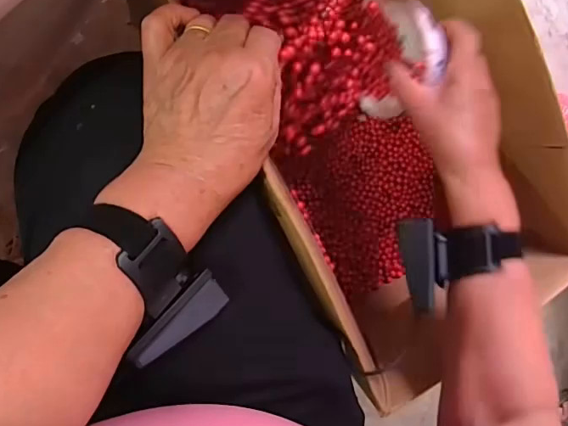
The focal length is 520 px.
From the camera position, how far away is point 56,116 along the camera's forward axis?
0.334 m

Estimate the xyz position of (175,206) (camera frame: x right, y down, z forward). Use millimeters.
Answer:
(-58, -3, 274)

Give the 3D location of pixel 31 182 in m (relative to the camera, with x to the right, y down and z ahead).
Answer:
(-0.179, -0.023, 0.342)

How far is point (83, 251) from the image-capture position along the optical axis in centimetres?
24.2

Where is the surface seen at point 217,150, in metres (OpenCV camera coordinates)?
(-0.037, -0.035, 0.291)

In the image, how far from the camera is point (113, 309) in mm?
241

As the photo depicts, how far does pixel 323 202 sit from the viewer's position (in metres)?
0.613

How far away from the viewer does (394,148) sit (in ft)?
2.046

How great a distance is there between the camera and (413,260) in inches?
15.25

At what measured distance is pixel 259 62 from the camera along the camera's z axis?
0.287 meters

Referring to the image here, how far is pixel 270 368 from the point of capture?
1.050ft

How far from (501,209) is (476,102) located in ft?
0.278

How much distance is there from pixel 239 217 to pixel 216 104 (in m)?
0.087

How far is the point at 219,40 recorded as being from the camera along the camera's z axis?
291mm
